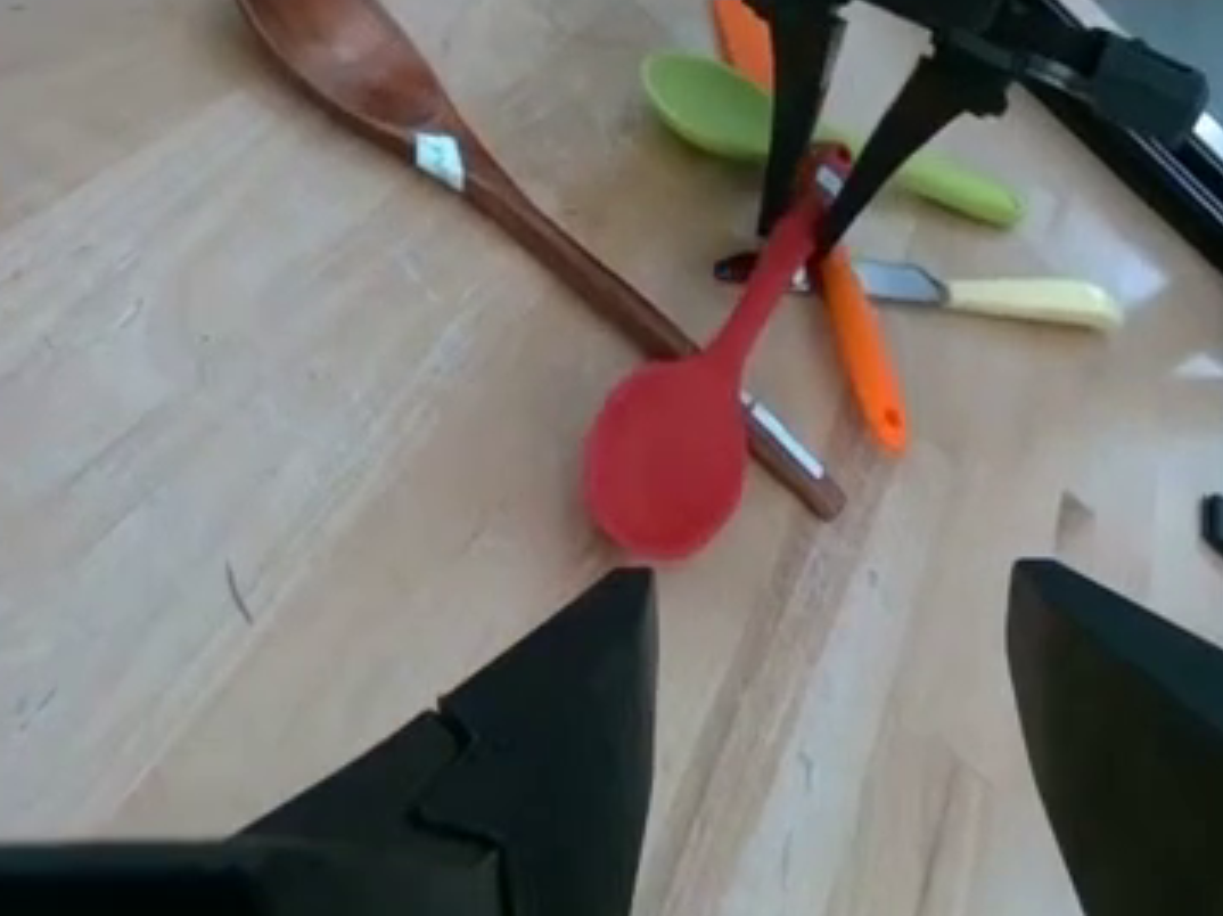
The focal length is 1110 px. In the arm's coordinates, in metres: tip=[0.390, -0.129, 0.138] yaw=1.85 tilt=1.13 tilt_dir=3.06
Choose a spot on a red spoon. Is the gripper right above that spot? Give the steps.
Red spoon: at (664, 446)
Spot straight below the gripper: (309, 898)
Gap right in the image: about 0.056 m
Gap up in the image: about 0.111 m
Image right, in the arm's axes = (cos(yaw), sin(yaw)) = (cos(1.85), sin(1.85)) = (-0.276, 0.961)
Image up, in the arm's axes = (-sin(yaw), cos(yaw)) = (-0.961, -0.276)
Move = gap right * image right + gap up * image up = 0.056 * (-0.276, 0.961) + 0.111 * (-0.961, -0.276) = (-0.122, 0.023) m
New position = tip + move = (0.390, -0.129) + (-0.122, 0.023) = (0.268, -0.106) m
Distance to move = sqrt((-0.122)^2 + 0.023^2) = 0.124 m
Lined up (within 0.02 m)? 0.124 >= 0.02, so no
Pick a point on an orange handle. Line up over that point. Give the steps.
Orange handle: at (862, 350)
Spot straight below the gripper: (309, 898)
Gap right in the image: about 0.131 m
Gap up in the image: about 0.183 m
Image right, in the arm's axes = (cos(yaw), sin(yaw)) = (cos(1.85), sin(1.85)) = (-0.276, 0.961)
Image up, in the arm's axes = (-sin(yaw), cos(yaw)) = (-0.961, -0.276)
Move = gap right * image right + gap up * image up = 0.131 * (-0.276, 0.961) + 0.183 * (-0.961, -0.276) = (-0.212, 0.075) m
New position = tip + move = (0.390, -0.129) + (-0.212, 0.075) = (0.178, -0.054) m
Distance to move = sqrt((-0.212)^2 + 0.075^2) = 0.225 m
Lined up before the move (within 0.02 m)? 0.225 >= 0.02, so no
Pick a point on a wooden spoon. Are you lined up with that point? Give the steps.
Wooden spoon: at (315, 15)
Spot straight below the gripper: (309, 898)
Gap right in the image: about -0.055 m
Gap up in the image: about 0.211 m
Image right, in the arm's axes = (cos(yaw), sin(yaw)) = (cos(1.85), sin(1.85)) = (-0.276, 0.961)
Image up, in the arm's axes = (-sin(yaw), cos(yaw)) = (-0.961, -0.276)
Move = gap right * image right + gap up * image up = -0.055 * (-0.276, 0.961) + 0.211 * (-0.961, -0.276) = (-0.188, -0.111) m
New position = tip + move = (0.390, -0.129) + (-0.188, -0.111) = (0.202, -0.240) m
Distance to move = sqrt((-0.188)^2 + (-0.111)^2) = 0.218 m
Lined up (within 0.02 m)? 0.218 >= 0.02, so no
